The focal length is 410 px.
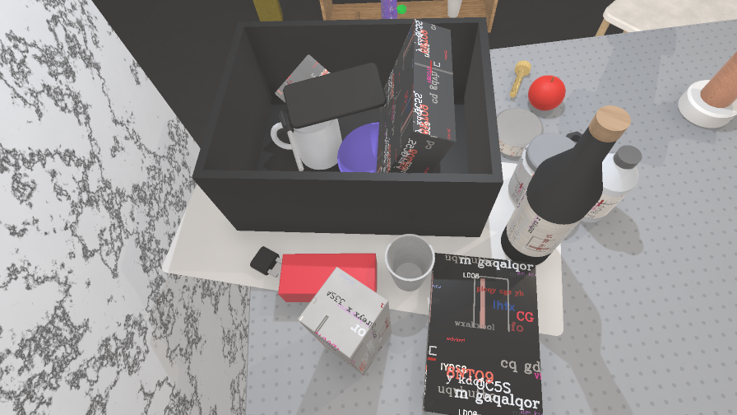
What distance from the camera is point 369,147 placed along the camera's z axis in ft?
2.413

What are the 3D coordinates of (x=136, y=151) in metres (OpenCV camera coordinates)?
(-0.430, -0.103, 0.762)

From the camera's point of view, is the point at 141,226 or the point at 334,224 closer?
the point at 334,224

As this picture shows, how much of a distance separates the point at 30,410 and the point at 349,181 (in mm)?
462

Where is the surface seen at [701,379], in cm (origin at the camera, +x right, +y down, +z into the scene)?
(43.9, 22.6, 54.3)

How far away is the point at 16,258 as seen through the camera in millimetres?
485

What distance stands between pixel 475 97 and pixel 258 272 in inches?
17.46

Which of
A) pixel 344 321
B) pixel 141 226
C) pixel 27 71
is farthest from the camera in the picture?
pixel 141 226

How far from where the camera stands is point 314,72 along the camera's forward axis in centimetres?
67.5

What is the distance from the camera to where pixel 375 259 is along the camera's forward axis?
0.603 meters

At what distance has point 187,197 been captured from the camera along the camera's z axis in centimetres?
94.8

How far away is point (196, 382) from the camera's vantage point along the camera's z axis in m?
0.891

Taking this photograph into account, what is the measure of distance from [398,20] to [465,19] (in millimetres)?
104

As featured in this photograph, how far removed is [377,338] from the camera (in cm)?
50.2

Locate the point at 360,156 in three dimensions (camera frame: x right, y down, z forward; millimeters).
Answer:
(-14, -91, 731)

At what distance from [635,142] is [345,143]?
0.504 meters

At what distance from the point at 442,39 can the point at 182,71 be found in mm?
2043

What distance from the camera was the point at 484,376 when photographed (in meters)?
0.533

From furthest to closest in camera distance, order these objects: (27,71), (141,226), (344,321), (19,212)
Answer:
(141,226)
(27,71)
(19,212)
(344,321)

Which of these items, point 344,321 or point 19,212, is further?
point 19,212

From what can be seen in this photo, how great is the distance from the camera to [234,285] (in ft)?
3.884

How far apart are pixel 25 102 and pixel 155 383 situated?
1.641 feet
